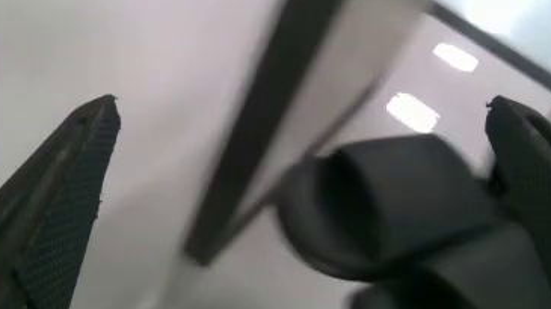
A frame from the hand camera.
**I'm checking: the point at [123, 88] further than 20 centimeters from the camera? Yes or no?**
Yes

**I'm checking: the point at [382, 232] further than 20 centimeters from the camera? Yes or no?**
Yes

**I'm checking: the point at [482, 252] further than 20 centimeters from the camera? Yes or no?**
Yes

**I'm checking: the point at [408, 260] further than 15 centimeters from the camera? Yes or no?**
Yes

